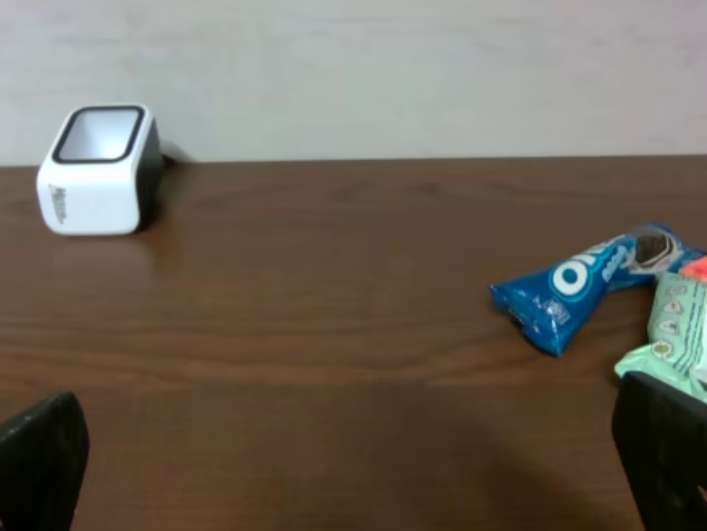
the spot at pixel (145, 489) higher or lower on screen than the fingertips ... lower
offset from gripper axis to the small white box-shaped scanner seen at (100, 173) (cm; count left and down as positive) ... +20.8, +6.6
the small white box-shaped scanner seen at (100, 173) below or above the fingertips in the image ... above
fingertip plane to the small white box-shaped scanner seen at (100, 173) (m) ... 0.362
